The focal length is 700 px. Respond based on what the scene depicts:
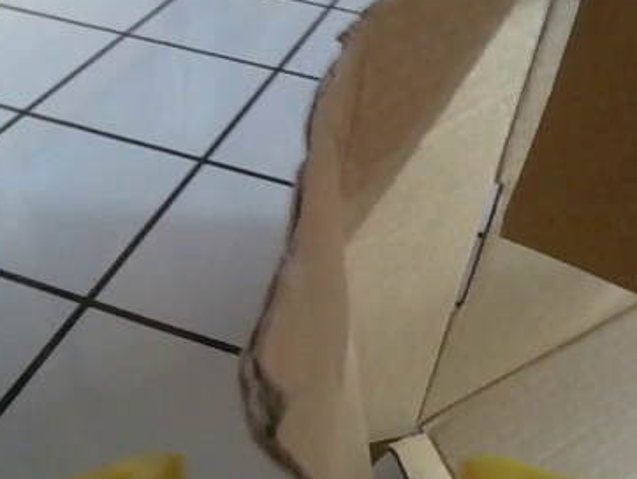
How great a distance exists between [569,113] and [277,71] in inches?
11.89

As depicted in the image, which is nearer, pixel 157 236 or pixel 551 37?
pixel 551 37

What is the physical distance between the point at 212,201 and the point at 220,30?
17.2 cm

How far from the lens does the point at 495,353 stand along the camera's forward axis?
212mm

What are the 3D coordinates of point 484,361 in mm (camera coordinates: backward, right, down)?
(-213, 51, 37)

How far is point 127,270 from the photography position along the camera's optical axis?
0.273m

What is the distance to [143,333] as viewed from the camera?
0.250 m

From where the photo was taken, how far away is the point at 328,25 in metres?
0.456

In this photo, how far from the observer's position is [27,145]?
0.329 m

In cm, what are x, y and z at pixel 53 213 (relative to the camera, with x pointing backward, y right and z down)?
(-29.4, -11.2, -1.1)

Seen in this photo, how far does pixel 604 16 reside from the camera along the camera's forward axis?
0.110 metres

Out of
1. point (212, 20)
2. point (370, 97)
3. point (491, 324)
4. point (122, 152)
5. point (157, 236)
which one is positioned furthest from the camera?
point (212, 20)

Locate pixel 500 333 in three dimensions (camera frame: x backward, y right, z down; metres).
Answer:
(-0.203, 0.053, 0.027)

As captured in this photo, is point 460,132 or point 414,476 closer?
point 460,132

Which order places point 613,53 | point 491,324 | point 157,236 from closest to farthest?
point 613,53 → point 491,324 → point 157,236

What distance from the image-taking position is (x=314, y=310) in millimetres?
62

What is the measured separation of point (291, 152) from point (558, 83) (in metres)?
0.231

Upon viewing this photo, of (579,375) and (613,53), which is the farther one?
(579,375)

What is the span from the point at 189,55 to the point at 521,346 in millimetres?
275

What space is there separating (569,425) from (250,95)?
0.238 metres

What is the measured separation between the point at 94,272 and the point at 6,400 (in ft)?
0.204

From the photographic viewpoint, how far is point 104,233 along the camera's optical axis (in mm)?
288

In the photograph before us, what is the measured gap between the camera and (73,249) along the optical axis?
0.915 ft
